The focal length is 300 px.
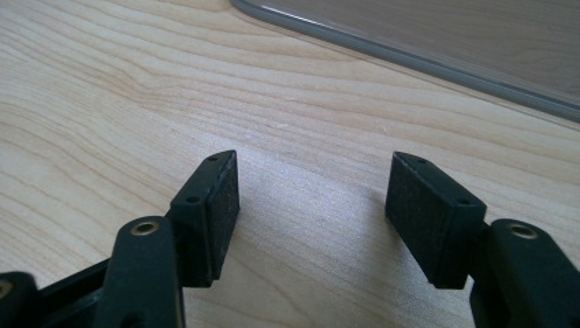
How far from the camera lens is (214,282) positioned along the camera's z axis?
9.4 cm

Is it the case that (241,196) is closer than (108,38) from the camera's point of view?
Yes

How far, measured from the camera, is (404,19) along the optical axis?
15.7 centimetres

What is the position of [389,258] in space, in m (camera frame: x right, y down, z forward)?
(0.033, 0.032, 0.098)

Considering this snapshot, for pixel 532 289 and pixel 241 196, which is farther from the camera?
pixel 241 196

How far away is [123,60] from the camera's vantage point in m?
0.144

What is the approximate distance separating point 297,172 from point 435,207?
55mm

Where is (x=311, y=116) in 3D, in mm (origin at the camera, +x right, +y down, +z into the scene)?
(9, -20, 127)

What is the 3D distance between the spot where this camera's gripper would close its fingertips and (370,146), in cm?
2.8

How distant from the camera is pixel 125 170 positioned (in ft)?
0.374

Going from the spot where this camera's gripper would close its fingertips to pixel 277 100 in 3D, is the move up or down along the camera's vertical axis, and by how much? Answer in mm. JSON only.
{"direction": "up", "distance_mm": 34}

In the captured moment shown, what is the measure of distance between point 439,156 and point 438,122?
17mm

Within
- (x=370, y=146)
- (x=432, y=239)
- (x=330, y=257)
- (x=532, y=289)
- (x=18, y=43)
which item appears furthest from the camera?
(x=18, y=43)

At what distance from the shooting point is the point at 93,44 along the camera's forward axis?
0.491 ft

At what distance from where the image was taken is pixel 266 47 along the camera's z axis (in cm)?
14.9

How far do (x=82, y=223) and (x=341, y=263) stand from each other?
0.090 m

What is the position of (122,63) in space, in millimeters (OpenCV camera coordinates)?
(-81, -49, 143)

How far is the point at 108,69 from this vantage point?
14.1 cm

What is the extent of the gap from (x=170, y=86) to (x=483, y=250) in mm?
132

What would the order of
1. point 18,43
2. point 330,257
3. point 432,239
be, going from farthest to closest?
point 18,43, point 330,257, point 432,239

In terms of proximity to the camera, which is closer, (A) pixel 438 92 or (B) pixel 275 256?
(B) pixel 275 256

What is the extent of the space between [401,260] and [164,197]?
0.086 meters

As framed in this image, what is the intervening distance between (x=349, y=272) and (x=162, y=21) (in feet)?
0.512

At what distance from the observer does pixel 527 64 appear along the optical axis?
0.463 feet

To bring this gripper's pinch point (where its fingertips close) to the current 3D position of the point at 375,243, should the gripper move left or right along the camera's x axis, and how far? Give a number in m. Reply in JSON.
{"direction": "right", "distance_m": 0.020}

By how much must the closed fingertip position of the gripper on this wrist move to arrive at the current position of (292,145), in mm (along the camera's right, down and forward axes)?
(-8, -14, 7)

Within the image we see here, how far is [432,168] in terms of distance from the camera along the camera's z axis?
80 millimetres
